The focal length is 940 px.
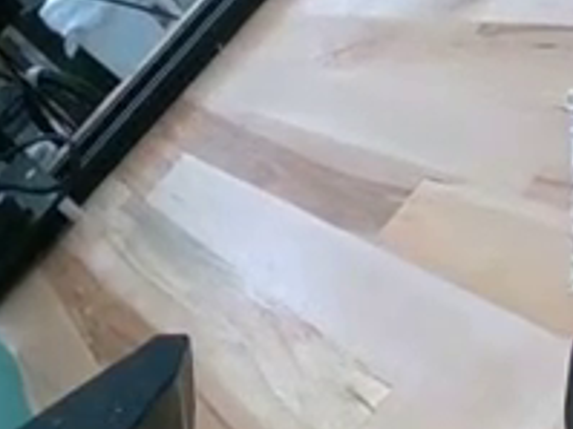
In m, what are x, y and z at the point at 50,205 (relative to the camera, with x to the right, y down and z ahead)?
(-0.181, -0.006, 0.722)

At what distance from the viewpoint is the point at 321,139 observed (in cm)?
51.9

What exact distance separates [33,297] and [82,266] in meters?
0.056

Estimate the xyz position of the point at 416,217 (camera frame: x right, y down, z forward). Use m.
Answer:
(0.055, 0.001, 0.397)

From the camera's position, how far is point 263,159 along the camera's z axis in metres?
0.553

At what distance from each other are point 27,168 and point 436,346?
532 mm

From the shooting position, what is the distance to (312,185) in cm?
48.6

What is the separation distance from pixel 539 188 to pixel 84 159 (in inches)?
18.64

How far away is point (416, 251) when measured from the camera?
1.246 ft

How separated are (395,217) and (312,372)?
0.268 feet

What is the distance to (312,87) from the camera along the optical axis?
58.0cm

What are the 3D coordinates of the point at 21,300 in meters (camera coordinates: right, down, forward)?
(-0.192, 0.063, 0.682)

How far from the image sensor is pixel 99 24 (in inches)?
111.81

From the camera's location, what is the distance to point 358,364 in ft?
1.159

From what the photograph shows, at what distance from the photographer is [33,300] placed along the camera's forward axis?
26.03 inches

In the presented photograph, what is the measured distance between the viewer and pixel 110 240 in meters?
0.637
